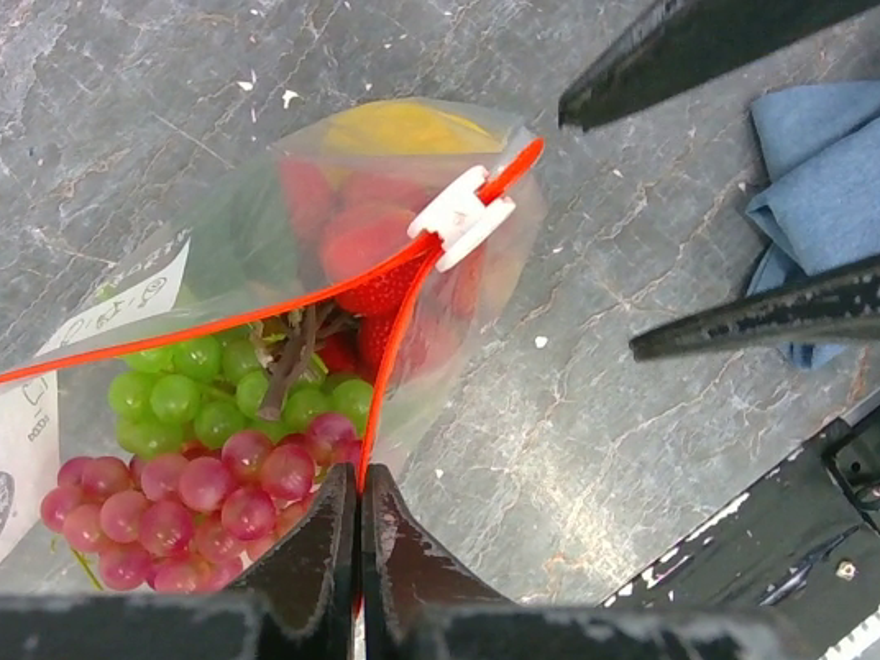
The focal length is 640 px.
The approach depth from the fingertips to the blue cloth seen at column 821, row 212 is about 21 cm.
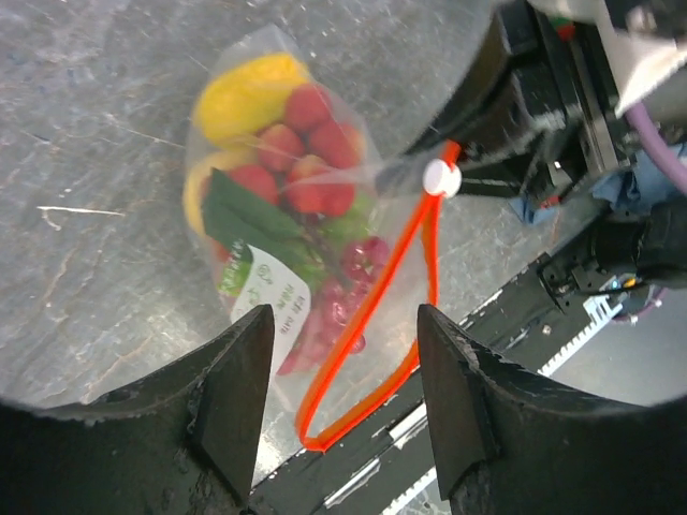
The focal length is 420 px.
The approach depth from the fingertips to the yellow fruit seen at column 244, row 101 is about 23 cm.
